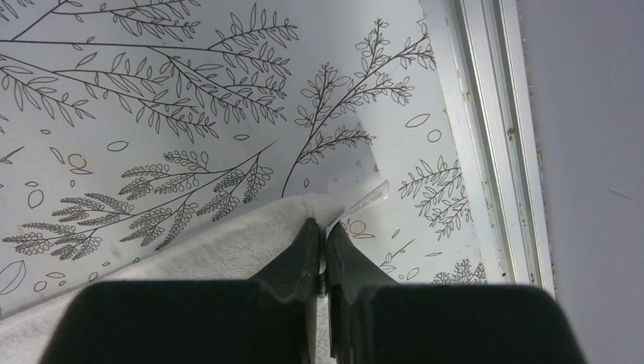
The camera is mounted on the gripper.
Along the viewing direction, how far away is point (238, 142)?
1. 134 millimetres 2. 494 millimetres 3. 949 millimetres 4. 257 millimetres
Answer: 1.
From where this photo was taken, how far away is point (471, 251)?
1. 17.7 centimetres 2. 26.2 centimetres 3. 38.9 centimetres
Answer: 1.
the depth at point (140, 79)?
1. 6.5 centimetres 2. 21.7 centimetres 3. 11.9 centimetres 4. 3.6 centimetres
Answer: 3.
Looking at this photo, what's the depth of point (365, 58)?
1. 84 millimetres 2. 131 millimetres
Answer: 2.
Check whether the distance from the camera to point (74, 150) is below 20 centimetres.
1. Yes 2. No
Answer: 1.
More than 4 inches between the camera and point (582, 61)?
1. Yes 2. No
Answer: 1.
